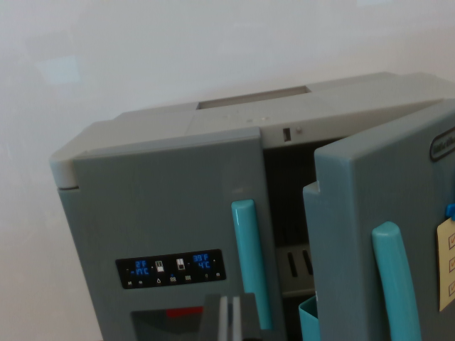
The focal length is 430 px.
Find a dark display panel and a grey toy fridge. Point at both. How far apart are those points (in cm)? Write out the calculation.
Dark display panel: pixel (171, 268), depth ~ 32.7 cm
Grey toy fridge: pixel (213, 135), depth ~ 31.5 cm
Difference across the image ~ 10.4 cm
Depth difference = 32.7 - 31.5 = 1.2 cm
Total distance = sqrt(difference across the image**2 + depth difference**2) = sqrt(10.4**2 + 1.2**2) = 10.5 cm
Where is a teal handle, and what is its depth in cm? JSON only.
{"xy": [250, 263], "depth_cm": 31.2}
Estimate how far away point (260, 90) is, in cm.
49.8
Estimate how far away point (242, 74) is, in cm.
49.2
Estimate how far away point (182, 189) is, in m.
0.308
